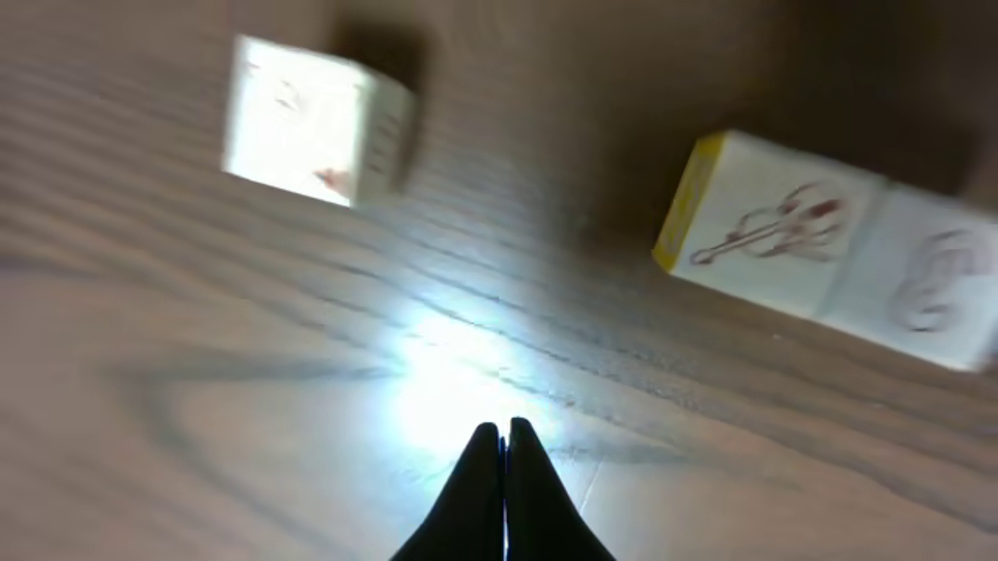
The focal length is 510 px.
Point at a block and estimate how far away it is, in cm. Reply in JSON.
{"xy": [320, 114], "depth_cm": 11.3}
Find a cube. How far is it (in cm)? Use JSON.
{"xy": [913, 301], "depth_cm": 9.8}
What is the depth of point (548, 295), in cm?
14.2
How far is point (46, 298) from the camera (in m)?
0.175
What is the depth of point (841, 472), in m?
0.136
